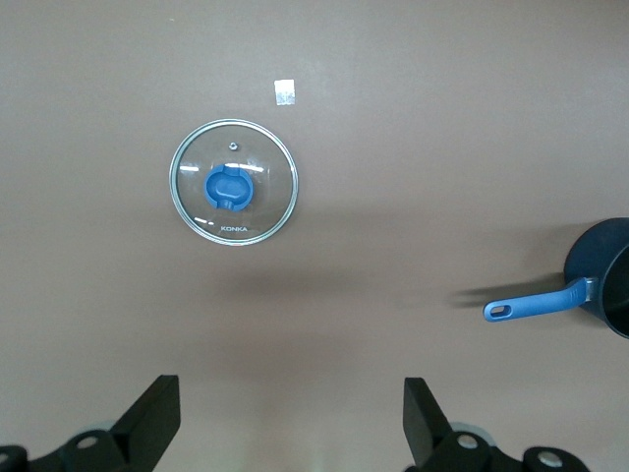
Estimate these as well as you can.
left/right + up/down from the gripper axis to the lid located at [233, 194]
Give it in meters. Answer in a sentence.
To center the lid located at [233, 194] on the tool axis, the gripper moves 0.095 meters to the left and 0.092 meters up.
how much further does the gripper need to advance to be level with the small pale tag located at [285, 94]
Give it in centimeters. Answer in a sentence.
The approach depth from the fingertips to the small pale tag located at [285, 94] is about 35.3 centimeters.
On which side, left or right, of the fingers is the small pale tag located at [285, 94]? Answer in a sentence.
With the gripper as reference, the small pale tag located at [285, 94] sits to the left.
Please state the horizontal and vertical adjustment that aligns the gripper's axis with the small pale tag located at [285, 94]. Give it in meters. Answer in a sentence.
The sideways and vertical offset from the gripper's axis to the small pale tag located at [285, 94] is 0.032 meters to the left and 0.222 meters up.
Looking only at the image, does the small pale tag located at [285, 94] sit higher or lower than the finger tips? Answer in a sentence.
In the image, the small pale tag located at [285, 94] appears higher than the finger tips.
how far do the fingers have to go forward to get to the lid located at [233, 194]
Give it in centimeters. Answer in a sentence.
Depth-wise, along the approach, the lid located at [233, 194] lies in front of the fingers by 32.0 centimeters.
